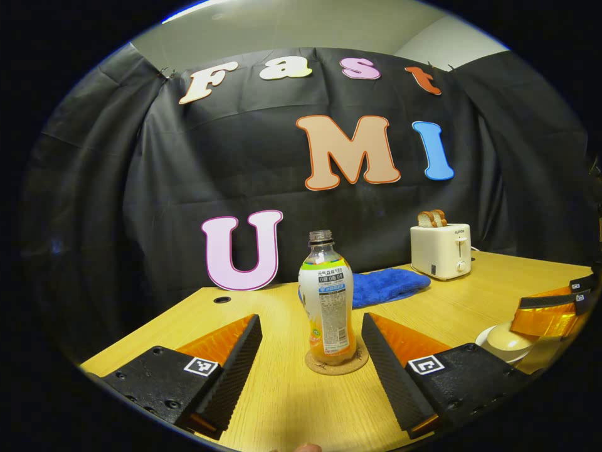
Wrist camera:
Operator: Any bottle in view?
Robot: yes
